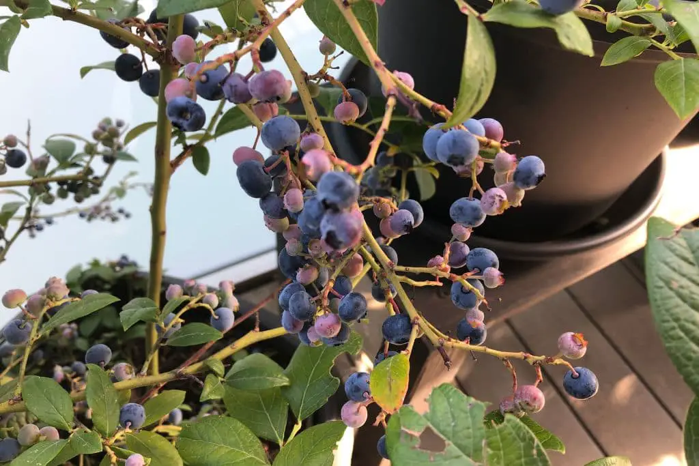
Along the camera's viewing axis, the ripe blue blueberry at (457,148) is 26 cm out.
Weighing the spot at pixel (380,377) against the green leaf at (474,71) for camera distance, the nearer is the green leaf at (474,71).
The spot at pixel (687,334) has a depth from the camera of 24 cm.
As far as I can tell, the spot at pixel (445,7) is 39 cm from the camera.
Taking depth into account, the green leaf at (474,71) and the spot at pixel (445,7) are 16 cm apart.
The spot at pixel (180,93) is at a depth of 27 cm.
